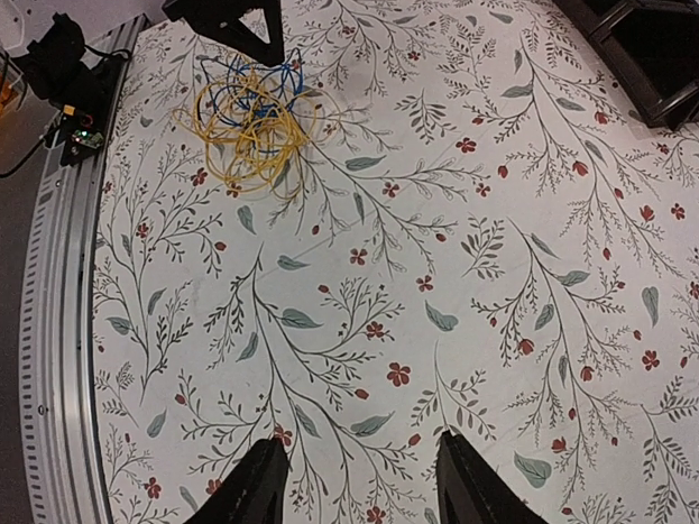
The image puts the small circuit board located at column 81, row 132 at a depth of 0.383 m.
The image puts the point at column 445, row 394 at a depth of 0.248 m.
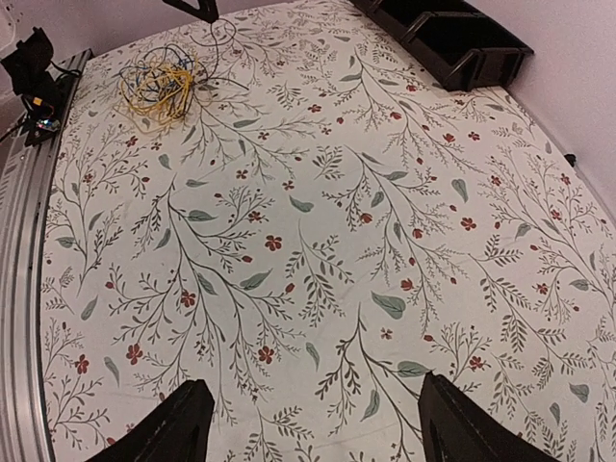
The image puts the point at column 488, row 391 at a depth of 0.232 m.
The image puts the black bin located at column 452, row 38 at a depth of 0.458 m.
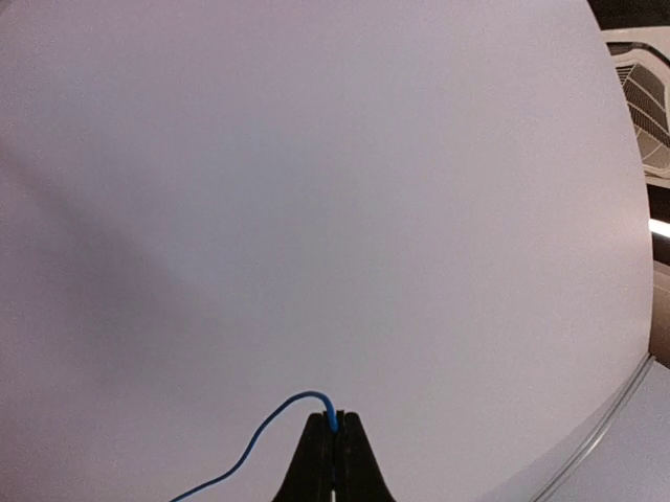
The image puts the point at column 48, row 407 at a depth of 0.196 m.
The image puts the point at column 75, row 134 at a depth of 0.159 m.
